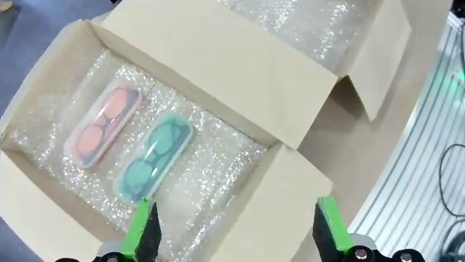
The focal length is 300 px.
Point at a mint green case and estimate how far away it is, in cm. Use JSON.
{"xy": [154, 156], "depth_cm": 47.5}
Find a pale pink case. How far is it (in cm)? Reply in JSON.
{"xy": [102, 126], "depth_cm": 48.6}
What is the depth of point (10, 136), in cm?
39.9
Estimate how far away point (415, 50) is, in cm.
54.2
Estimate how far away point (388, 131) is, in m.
0.504
